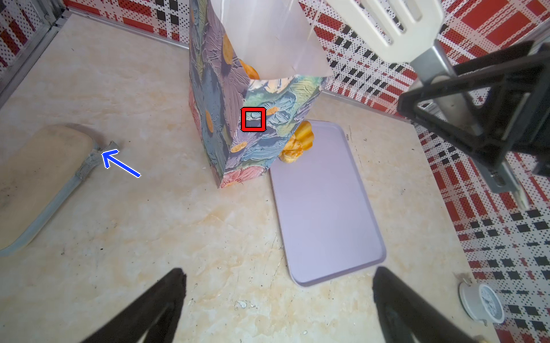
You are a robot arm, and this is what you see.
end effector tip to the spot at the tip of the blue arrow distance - 37.4 cm
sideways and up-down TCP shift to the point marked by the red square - 2.9 cm to the left, 3.4 cm up
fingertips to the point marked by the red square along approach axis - 17.3 cm
